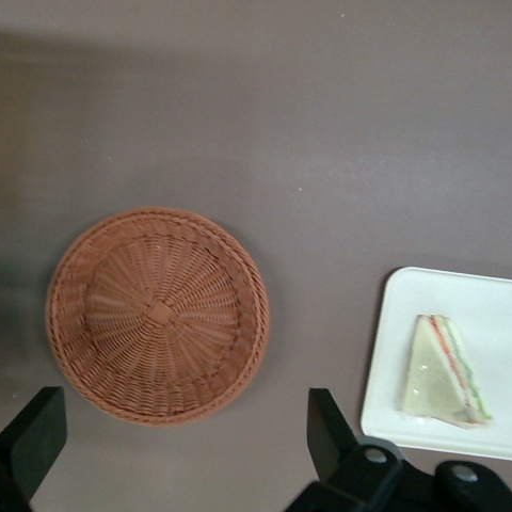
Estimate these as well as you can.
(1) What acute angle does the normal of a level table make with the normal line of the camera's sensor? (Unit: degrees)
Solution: 7
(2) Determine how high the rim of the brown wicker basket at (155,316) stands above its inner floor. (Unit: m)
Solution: 0.04
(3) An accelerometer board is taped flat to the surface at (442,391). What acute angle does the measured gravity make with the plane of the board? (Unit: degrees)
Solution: 0
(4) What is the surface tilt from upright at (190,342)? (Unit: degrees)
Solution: 89
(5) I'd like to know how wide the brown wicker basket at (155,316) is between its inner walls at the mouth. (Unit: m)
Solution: 0.27
